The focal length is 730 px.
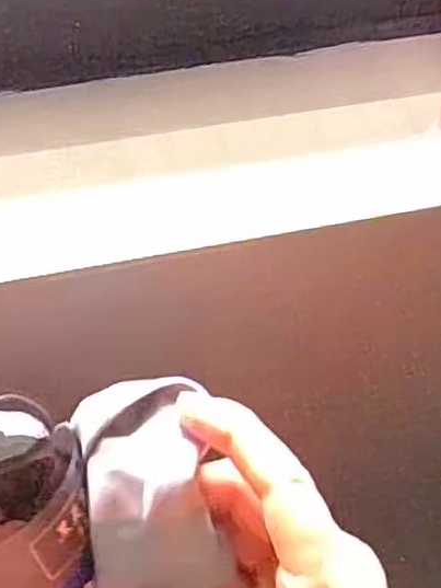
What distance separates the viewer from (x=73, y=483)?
0.235 metres

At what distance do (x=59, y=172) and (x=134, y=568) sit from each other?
220 mm

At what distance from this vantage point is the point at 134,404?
248 millimetres

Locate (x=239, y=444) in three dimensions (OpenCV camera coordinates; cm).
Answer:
(0.5, 4.6, 22.5)

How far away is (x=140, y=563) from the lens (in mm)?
230

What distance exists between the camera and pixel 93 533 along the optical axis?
9.20 inches

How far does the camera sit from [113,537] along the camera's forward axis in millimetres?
231

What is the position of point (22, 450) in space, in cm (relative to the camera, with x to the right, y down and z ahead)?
(-6.5, 5.1, 23.3)

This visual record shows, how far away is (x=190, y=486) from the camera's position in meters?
0.230

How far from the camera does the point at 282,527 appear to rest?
0.701ft

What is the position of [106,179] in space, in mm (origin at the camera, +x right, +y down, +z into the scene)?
(-60, -59, 381)

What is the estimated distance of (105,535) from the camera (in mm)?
232

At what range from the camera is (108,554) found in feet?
0.760

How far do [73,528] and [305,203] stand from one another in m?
0.194
